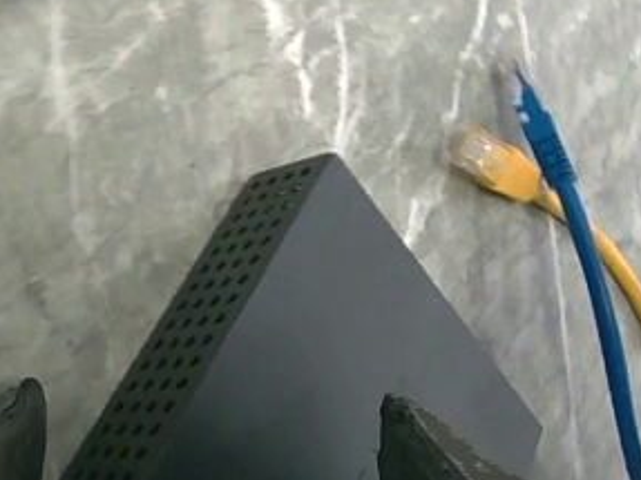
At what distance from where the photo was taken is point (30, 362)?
0.501ft

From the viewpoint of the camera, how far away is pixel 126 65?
0.590 ft

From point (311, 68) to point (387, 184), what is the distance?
0.038 meters

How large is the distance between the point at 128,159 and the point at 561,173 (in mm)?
155

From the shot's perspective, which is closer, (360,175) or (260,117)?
(260,117)

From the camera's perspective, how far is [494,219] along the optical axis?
275 millimetres

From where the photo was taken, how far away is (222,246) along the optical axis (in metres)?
0.182

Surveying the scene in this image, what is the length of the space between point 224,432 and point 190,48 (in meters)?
0.088

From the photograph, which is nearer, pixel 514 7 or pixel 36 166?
pixel 36 166

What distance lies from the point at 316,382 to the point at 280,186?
4.3 centimetres

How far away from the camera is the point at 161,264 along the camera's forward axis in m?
0.178

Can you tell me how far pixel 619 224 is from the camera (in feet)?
1.118

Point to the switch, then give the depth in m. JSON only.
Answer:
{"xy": [271, 436], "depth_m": 0.159}

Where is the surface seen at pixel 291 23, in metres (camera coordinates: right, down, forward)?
(-0.008, -0.053, 0.220)

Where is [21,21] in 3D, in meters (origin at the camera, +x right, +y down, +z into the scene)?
(-0.056, -0.041, 0.163)

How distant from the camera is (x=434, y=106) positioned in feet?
0.855

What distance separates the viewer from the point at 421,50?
26.0cm

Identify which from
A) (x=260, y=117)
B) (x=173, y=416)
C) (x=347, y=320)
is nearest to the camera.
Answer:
(x=173, y=416)
